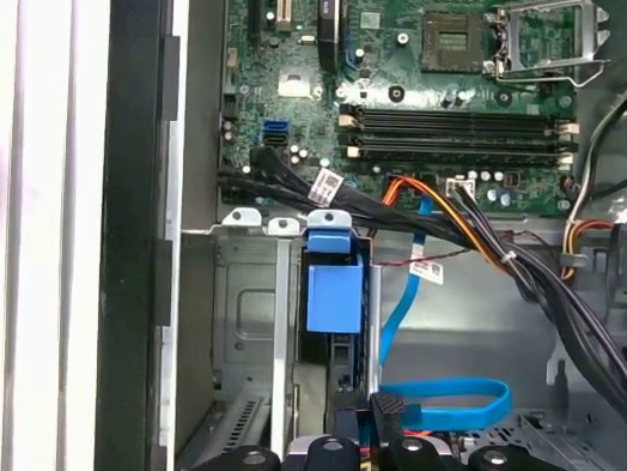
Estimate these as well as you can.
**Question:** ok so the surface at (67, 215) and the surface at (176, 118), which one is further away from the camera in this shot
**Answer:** the surface at (67, 215)

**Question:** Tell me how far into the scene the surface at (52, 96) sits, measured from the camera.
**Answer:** about 0.356 metres

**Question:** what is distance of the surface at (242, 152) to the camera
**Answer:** about 0.329 metres

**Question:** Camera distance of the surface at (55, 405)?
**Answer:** about 0.352 metres

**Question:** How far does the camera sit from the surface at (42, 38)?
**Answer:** about 0.357 metres

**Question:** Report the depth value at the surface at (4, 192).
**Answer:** about 0.356 metres

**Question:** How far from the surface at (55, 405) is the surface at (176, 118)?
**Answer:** about 0.277 metres

